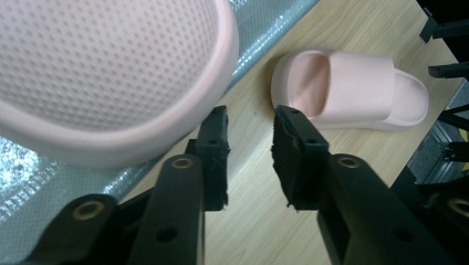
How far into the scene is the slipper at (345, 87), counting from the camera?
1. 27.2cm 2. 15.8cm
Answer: 1. 27.2cm
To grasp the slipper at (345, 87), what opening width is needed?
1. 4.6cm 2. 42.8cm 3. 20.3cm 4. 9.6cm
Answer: 4. 9.6cm
